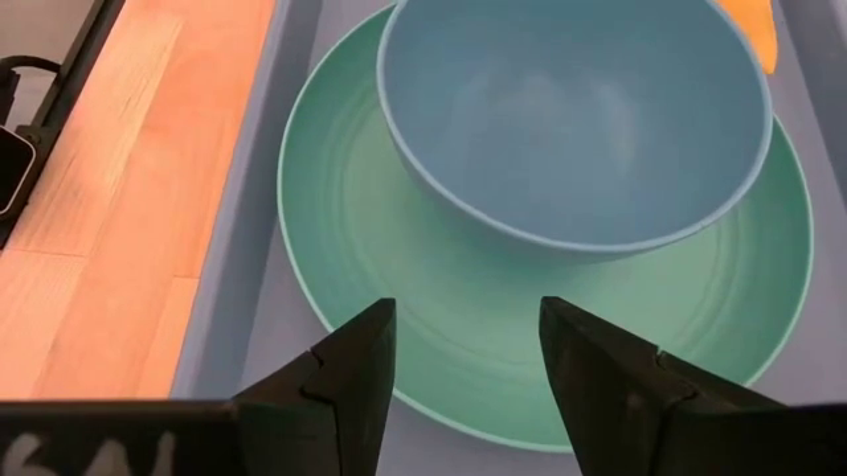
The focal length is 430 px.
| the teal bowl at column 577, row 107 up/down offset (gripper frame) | up 0.043m |
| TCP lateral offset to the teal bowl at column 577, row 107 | right 0.066m |
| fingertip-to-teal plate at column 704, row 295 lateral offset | right 0.120m |
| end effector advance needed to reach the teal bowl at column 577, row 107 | 0.129m |
